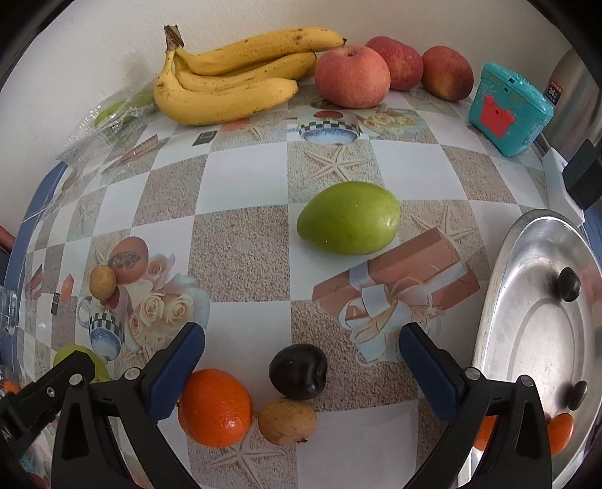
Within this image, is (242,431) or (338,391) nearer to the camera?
(242,431)

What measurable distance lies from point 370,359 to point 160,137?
0.292m

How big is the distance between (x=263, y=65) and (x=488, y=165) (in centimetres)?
25.4

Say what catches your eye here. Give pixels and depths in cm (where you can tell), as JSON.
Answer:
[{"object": "teal box", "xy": [508, 109]}, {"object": "steel tray", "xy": [500, 301]}, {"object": "dark plum", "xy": [298, 371], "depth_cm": 8.9}, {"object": "tan round fruit", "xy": [287, 421], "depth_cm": 7.9}, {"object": "orange", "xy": [215, 407], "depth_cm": 7.5}]

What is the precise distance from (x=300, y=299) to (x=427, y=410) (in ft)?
0.316

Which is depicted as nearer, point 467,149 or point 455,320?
point 455,320

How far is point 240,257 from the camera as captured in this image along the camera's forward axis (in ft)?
0.437

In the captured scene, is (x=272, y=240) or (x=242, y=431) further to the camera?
(x=272, y=240)

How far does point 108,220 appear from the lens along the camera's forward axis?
0.527 feet

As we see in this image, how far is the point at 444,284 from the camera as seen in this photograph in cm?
11.6

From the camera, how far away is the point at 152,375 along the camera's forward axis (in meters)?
0.063

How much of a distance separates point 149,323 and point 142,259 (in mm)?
48

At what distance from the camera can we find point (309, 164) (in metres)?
0.155

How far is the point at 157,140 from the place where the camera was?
0.659 ft

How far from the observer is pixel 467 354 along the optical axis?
98mm

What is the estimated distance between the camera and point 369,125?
0.170 meters

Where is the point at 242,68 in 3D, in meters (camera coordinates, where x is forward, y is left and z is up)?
(0.190, 0.066, 0.216)

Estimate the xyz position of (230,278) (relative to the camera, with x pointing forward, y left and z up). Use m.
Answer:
(0.129, 0.040, -0.011)
